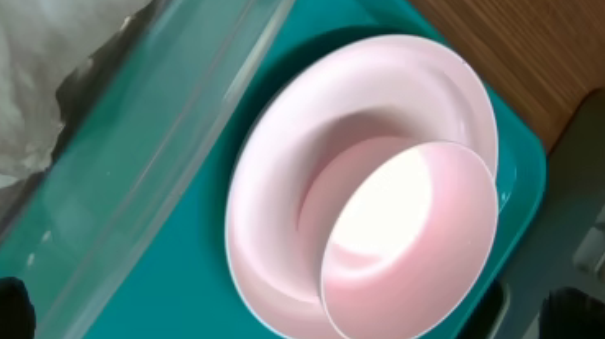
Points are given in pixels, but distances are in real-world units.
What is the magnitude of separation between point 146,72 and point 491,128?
0.718 ft

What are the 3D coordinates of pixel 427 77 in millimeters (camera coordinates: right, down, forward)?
(73, -55, 314)

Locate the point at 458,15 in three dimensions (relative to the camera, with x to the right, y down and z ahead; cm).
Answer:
(9.7, -9.6, 32.6)

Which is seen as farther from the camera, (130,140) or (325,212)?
(325,212)

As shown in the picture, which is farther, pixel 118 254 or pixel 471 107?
pixel 471 107

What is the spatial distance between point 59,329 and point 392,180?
0.722 ft

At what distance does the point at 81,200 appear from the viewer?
0.238 metres

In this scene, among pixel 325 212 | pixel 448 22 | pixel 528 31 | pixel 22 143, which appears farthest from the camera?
pixel 528 31

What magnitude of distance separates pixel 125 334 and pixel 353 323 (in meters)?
0.126

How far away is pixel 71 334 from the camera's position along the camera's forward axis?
0.157m

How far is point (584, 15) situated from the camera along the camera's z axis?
0.382 m

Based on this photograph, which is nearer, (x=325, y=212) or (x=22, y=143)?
(x=22, y=143)

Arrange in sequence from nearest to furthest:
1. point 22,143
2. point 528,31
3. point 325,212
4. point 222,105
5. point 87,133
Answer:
1. point 222,105
2. point 22,143
3. point 87,133
4. point 325,212
5. point 528,31

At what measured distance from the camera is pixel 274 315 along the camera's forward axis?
30.8cm

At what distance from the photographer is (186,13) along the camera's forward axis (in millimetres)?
232

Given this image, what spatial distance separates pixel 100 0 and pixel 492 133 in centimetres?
24.7

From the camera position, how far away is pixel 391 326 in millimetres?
321

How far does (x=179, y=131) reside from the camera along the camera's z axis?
158 millimetres

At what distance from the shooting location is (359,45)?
0.274 meters

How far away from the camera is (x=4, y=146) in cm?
19.7

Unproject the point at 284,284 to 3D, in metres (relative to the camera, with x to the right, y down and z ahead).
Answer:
(-0.011, 0.066, 0.316)

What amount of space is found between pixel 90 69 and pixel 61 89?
15 mm

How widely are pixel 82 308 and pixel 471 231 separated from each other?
241 millimetres
